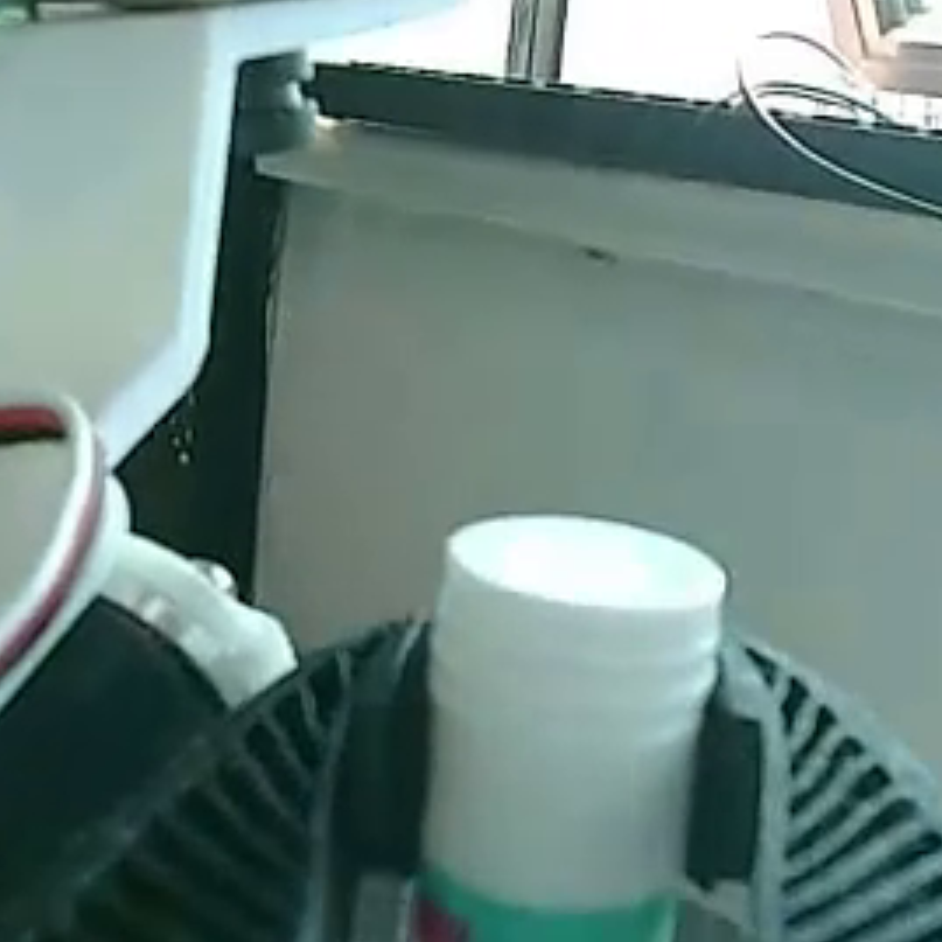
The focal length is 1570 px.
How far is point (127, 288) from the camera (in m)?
0.134
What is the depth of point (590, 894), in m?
0.113
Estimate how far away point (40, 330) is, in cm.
13.8
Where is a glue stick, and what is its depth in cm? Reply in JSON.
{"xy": [569, 667], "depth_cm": 11.0}
